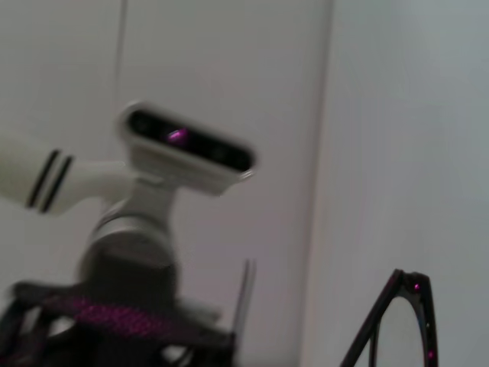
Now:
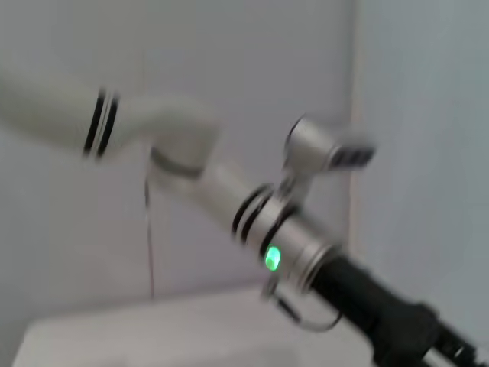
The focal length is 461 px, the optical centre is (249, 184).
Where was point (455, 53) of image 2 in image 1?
[416, 167]
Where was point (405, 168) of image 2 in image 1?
[360, 271]
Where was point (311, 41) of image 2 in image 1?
[281, 137]
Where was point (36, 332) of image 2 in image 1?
out of view
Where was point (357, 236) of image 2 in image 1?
[305, 338]
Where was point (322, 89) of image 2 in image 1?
[286, 183]
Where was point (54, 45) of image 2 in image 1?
[27, 98]
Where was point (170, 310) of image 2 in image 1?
out of view
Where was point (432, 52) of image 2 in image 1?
[394, 163]
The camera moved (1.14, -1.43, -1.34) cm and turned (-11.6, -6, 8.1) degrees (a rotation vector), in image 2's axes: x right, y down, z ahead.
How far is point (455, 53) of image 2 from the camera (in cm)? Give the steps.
In image 1: (416, 167)
Lens distortion: small
Without the rotation = (416, 167) rotated by (11.6, 6, -8.1) degrees = (469, 39)
Shift in x = 469 - 455 = 14 px
Pixels from centre = 469 - 249 = 220 px
Depth = (focal length * move right - pixels from centre * move ahead) / shift = (461 * 1.14 - 220 * (-1.34)) / 14 = (525.54 - (-294.8)) / 14 = 820.34 / 14 = 58.6 cm
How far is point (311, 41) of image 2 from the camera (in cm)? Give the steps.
In image 1: (281, 137)
Lens distortion: small
Without the rotation = (281, 137) rotated by (11.6, 6, -8.1) degrees = (318, 30)
Shift in y = 30 - 41 = -11 px
Pixels from centre = 30 - 184 = -154 px
Depth = (focal length * move down - pixels from centre * move ahead) / shift = (461 * (-1.43) - (-154) * (-1.34)) / (-11) = (-659.23 - 206.36) / (-11) = -865.59 / (-11) = 78.7 cm
